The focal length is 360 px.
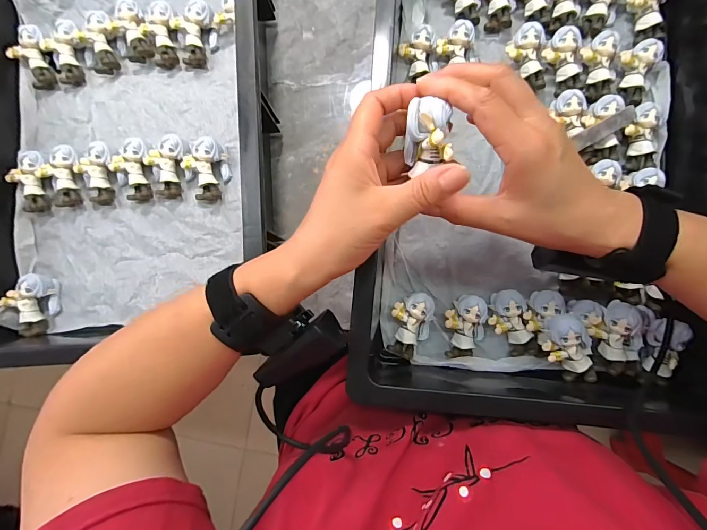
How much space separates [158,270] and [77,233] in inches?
3.98

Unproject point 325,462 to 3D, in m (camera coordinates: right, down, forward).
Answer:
(-0.020, 0.149, 0.271)

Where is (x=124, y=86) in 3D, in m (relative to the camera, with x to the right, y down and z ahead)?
(-0.246, -0.193, 0.408)

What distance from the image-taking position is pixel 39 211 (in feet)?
1.35

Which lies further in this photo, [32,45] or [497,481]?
[32,45]

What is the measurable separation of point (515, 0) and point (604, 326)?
1.086 feet

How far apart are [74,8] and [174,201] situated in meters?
0.25

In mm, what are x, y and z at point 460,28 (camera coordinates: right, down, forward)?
(105, -229, 346)

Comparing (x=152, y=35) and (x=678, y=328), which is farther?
(x=152, y=35)

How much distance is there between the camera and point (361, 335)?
27.8 cm

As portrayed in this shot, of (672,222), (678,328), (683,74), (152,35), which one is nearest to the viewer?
(672,222)

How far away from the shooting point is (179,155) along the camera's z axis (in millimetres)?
375

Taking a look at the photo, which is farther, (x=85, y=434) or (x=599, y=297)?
(x=599, y=297)

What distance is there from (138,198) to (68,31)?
7.42 inches

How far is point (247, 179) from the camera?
295 mm

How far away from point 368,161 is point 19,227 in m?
0.42

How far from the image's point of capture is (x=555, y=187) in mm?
207

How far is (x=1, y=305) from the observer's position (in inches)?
15.38

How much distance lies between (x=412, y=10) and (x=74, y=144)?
0.39 m

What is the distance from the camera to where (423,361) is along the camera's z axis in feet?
1.10

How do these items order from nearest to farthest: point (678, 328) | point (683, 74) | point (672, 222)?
point (672, 222), point (678, 328), point (683, 74)

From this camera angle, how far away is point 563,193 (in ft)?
0.69

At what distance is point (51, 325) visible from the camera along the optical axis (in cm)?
40.8
